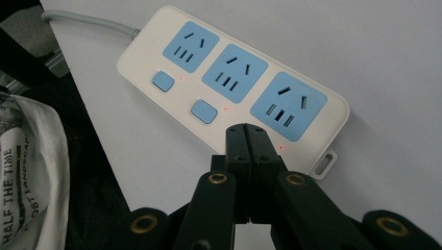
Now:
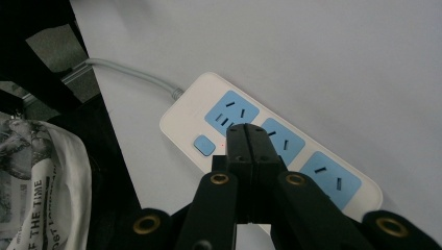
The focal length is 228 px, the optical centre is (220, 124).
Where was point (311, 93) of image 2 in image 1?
[279, 21]
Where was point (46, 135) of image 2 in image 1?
[14, 106]
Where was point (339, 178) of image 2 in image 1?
[304, 97]
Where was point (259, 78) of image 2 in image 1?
[224, 13]
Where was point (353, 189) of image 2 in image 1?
[319, 106]
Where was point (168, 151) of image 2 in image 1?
[132, 99]
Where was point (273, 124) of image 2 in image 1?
[234, 49]
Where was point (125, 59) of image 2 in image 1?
[84, 11]
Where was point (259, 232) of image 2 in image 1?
hidden
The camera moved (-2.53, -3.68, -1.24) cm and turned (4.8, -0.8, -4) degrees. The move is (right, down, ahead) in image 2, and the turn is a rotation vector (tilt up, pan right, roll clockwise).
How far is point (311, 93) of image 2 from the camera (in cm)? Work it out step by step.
Match in image 1: (279, 21)
Lens distortion: small
Without the rotation = (279, 21) rotated by (-4.8, 0.8, 4) degrees = (287, 47)
Disparity in y = 47 − 93 = -46 px
Pixels from centre = 47 − 124 = -77 px
Depth = (focal length × move down − pixels from centre × move ahead) ÷ disparity = (228 × (-3.68) − (-77) × (-1.24)) ÷ (-46) = (-839.04 − 95.48) ÷ (-46) = -934.52 ÷ (-46) = 20.3 cm
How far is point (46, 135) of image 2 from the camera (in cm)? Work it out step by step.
Match in image 1: (14, 106)
Lens distortion: small
Without the rotation = (14, 106) rotated by (-4.8, 0.8, 4) degrees = (22, 111)
Disparity in x = 22 − 46 = -24 px
Pixels from centre = 22 − 220 = -198 px
Depth = (focal length × move right − pixels from centre × move ahead) ÷ disparity = (228 × (-2.53) − (-198) × (-1.24)) ÷ (-24) = (-576.84 − 245.52) ÷ (-24) = -822.36 ÷ (-24) = 34.3 cm
